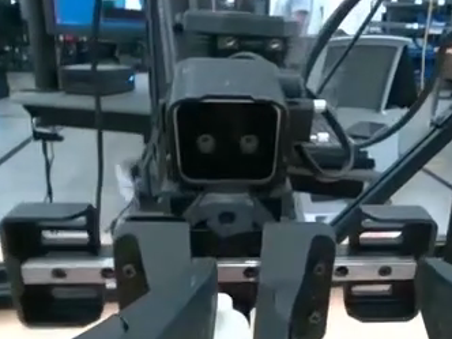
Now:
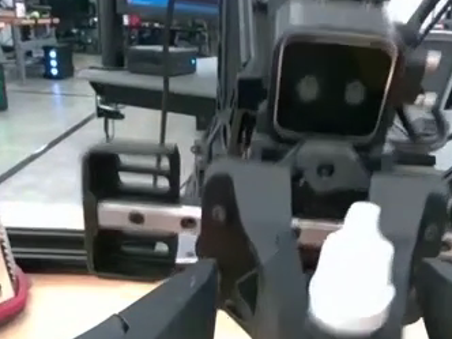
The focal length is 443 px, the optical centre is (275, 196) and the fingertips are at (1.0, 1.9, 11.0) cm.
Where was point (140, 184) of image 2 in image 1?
[62, 238]
